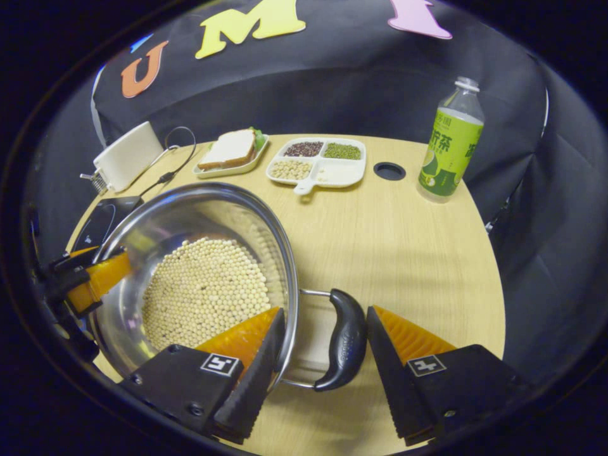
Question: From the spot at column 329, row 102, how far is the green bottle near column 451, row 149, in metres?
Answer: 0.416 m

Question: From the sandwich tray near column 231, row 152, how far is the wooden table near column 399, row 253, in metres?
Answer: 0.352 m

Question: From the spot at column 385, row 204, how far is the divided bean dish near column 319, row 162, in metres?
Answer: 0.137 m

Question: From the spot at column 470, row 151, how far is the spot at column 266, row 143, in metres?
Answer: 0.380 m

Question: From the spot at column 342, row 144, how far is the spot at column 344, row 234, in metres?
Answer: 0.235 m

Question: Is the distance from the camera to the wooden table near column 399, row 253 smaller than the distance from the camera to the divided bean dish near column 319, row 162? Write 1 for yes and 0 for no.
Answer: 1

